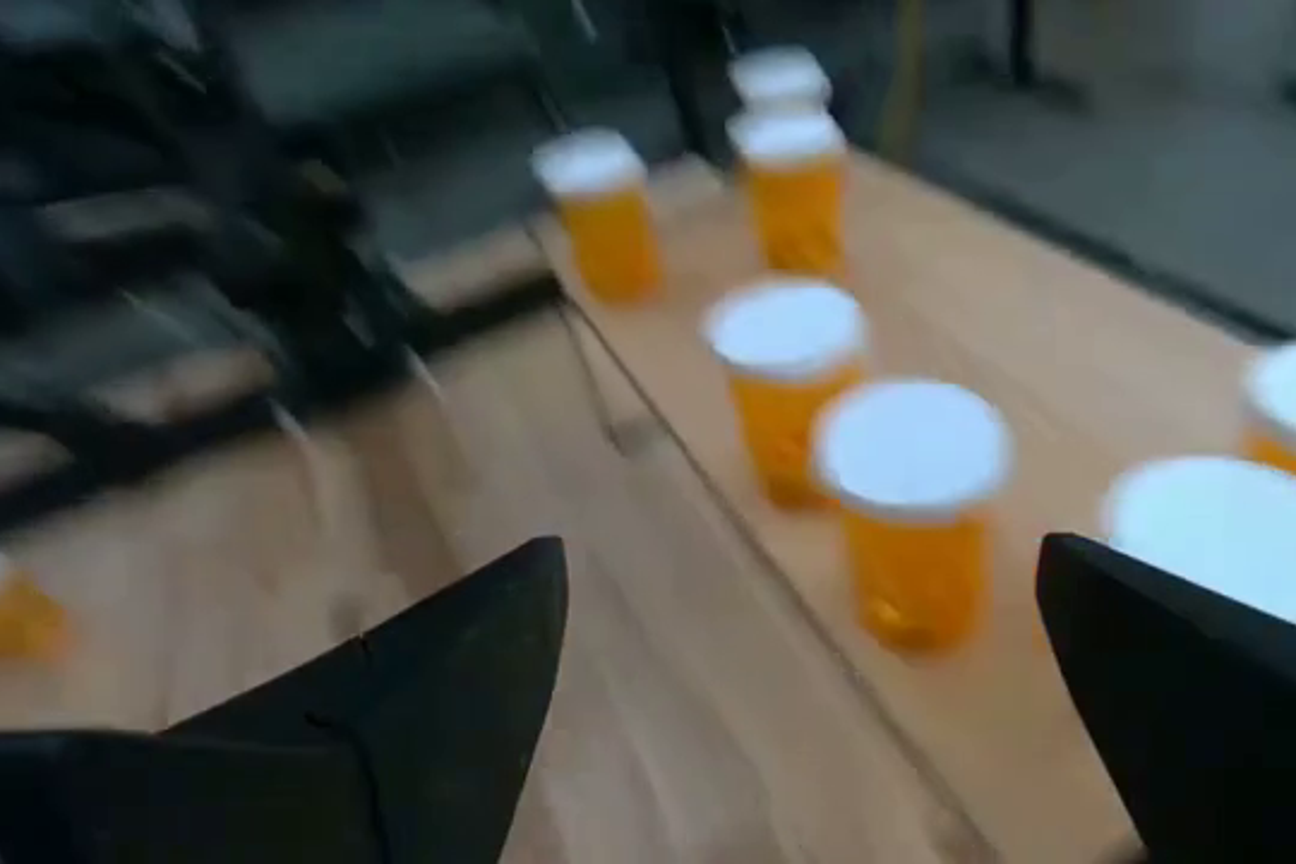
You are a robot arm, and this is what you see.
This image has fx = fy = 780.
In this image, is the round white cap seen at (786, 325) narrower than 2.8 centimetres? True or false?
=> false
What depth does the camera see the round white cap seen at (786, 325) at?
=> Close to 9.2 inches.
